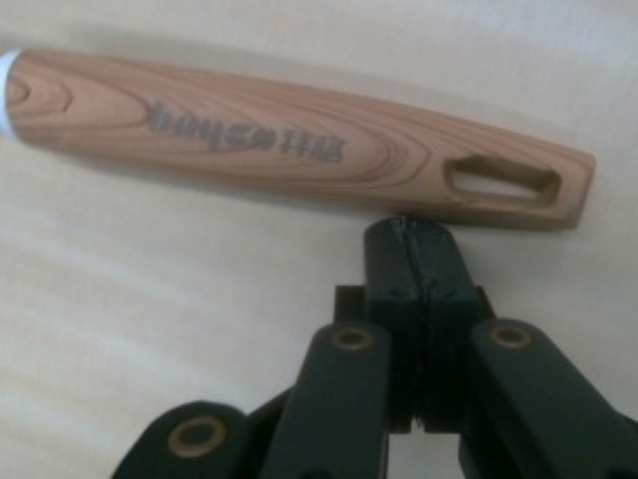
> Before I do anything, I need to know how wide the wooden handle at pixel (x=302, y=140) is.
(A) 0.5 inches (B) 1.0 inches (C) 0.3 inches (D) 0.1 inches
B
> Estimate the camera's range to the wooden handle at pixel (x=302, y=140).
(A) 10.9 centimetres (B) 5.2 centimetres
A
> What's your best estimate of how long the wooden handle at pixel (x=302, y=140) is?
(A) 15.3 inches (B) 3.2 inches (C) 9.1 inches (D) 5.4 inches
D
